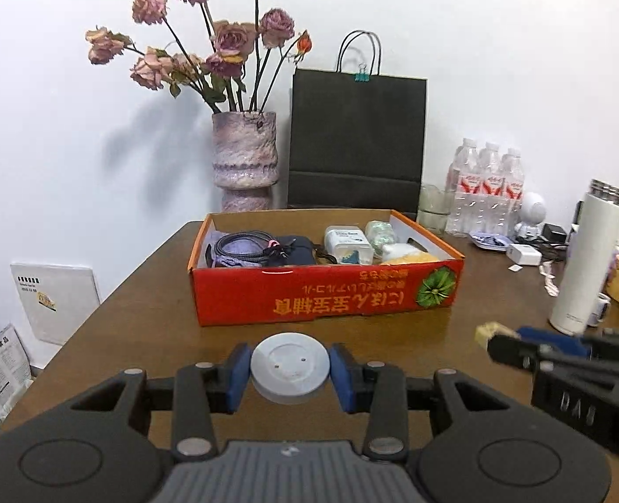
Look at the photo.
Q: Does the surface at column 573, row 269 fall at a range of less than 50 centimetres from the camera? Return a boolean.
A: true
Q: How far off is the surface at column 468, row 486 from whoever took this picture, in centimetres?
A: 4.2 centimetres
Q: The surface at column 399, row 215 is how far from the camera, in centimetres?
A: 53.7 centimetres
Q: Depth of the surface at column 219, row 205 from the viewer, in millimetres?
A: 717 millimetres
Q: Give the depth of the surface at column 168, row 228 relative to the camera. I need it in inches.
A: 29.0 inches
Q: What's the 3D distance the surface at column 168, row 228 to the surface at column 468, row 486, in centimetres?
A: 79.3 centimetres
